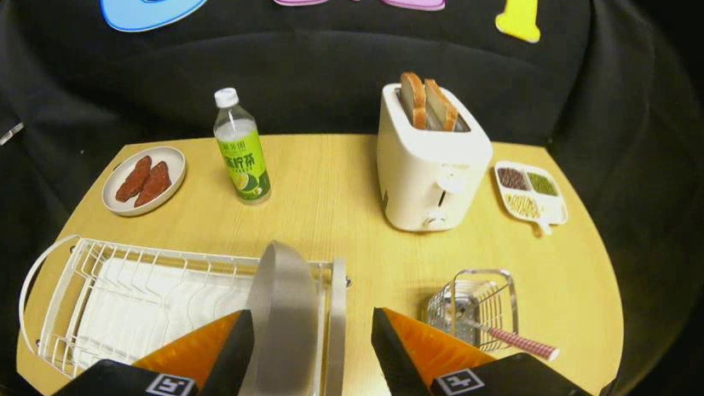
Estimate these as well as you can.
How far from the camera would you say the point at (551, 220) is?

41 cm

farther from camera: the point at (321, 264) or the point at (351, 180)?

the point at (351, 180)

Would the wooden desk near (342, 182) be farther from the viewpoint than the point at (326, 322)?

yes

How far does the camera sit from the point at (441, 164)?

30 cm

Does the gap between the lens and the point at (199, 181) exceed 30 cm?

yes

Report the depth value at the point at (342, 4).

41 cm

